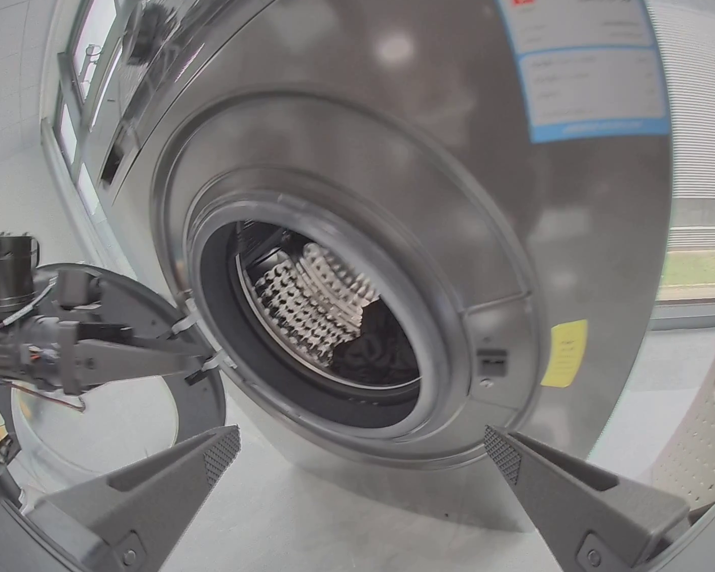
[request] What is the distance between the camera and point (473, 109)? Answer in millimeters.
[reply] 97 millimeters
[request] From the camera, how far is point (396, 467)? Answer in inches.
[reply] 12.6 inches
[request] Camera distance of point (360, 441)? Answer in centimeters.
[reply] 32.8 centimeters
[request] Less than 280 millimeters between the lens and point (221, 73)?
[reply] Yes
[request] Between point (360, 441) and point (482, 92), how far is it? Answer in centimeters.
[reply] 38.2 centimeters
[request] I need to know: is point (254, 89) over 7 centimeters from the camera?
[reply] Yes
